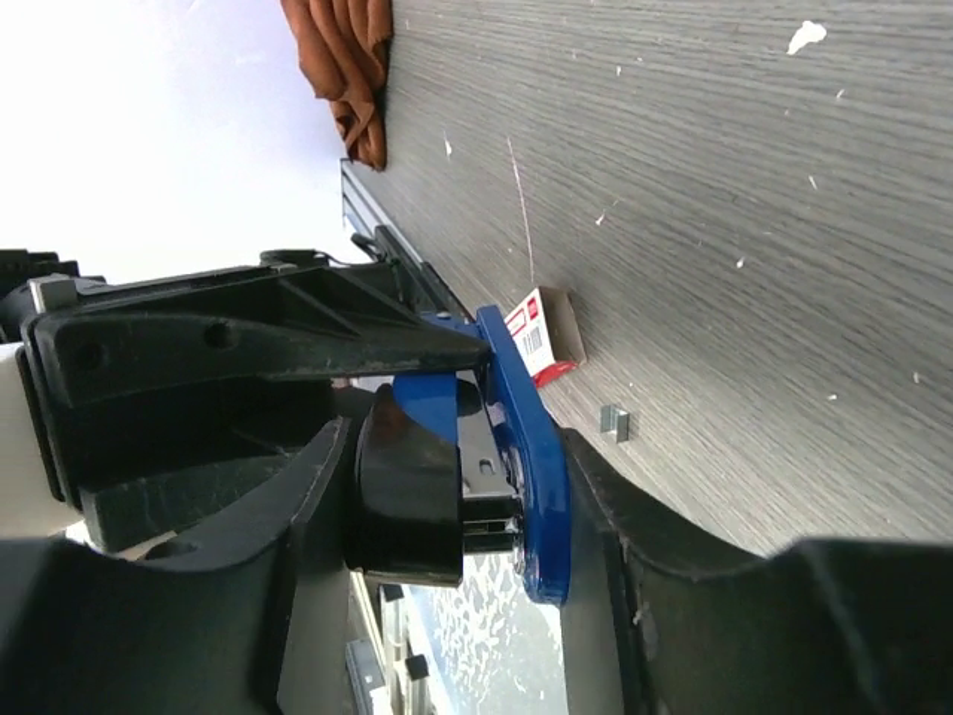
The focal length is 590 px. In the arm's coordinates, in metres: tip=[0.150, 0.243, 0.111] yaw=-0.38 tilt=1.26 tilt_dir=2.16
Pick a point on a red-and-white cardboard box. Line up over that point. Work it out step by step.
Red-and-white cardboard box: at (544, 328)
Spot straight below the gripper: (758, 385)
Offset right in the image ≈ -0.111 m
Offset up in the image ≈ -0.006 m (as if seen from straight overhead; perspective puts the point's pixel above the landing spot)
Image right, in the arm's axes = (cos(yaw), sin(yaw)) = (cos(-0.38), sin(-0.38)) = (0.929, -0.371)
Image up, in the arm's axes = (-sin(yaw), cos(yaw)) = (0.371, 0.929)
Move = offset right × image right + offset up × image up = -0.111 × (0.929, -0.371) + (-0.006) × (0.371, 0.929) = (-0.105, 0.036) m
Goal = tip + move = (0.150, 0.243) + (-0.105, 0.036) = (0.045, 0.279) m
Length of the move = √((-0.105)² + 0.036²) = 0.111 m
Lined up to begin with (within 0.02 m)? 0.111 ≥ 0.02, so no
